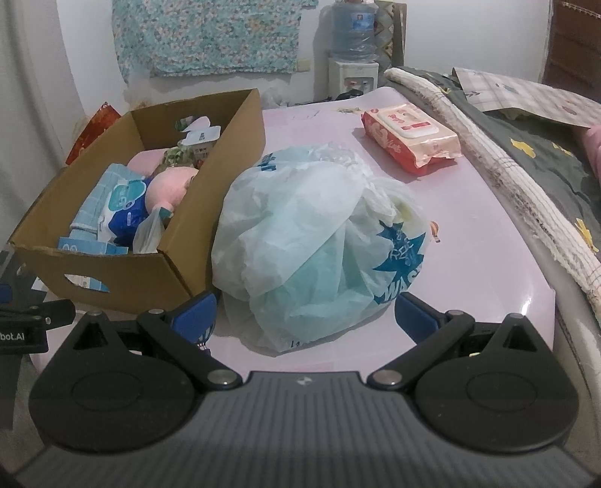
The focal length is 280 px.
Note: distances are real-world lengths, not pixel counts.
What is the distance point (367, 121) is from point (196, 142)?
31.2cm

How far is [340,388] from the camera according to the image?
53 millimetres

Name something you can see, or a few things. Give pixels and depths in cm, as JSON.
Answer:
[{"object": "pink table", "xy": [487, 262], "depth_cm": 28.4}, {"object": "open brown cardboard box", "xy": [151, 277], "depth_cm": 19.6}]

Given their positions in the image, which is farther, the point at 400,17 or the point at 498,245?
the point at 400,17

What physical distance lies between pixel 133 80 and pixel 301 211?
6.600 ft

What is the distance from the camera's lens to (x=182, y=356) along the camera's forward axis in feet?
0.20

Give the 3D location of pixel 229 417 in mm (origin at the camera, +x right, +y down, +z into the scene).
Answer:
(-14, 35, 43)

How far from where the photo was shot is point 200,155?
16.28 inches

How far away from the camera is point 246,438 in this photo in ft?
0.12

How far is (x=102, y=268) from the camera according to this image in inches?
7.75

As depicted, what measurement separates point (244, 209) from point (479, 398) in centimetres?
20.7

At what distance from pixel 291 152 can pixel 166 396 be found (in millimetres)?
280

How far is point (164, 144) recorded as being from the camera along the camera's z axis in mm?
486

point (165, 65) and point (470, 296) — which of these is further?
point (165, 65)

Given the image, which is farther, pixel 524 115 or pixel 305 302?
pixel 524 115

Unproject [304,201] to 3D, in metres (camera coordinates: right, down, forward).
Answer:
(0.001, -0.023, 0.214)

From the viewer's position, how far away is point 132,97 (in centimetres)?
154.3

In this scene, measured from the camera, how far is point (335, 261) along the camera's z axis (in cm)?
21.4
